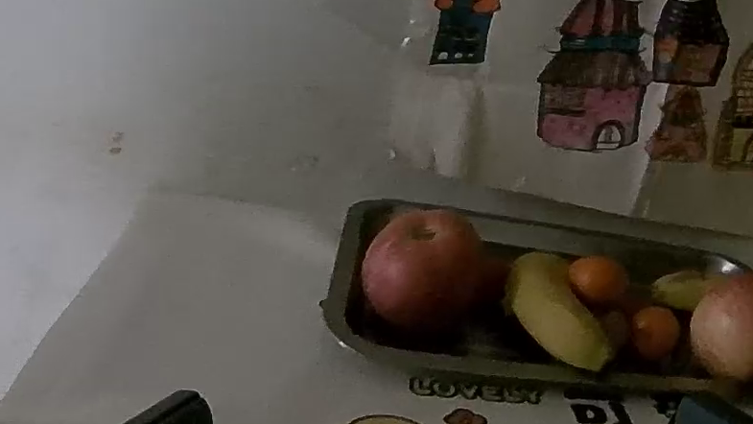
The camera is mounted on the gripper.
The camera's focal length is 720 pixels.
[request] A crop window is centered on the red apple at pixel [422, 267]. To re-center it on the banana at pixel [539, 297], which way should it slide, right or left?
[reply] right
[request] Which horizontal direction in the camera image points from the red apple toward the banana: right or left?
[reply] right
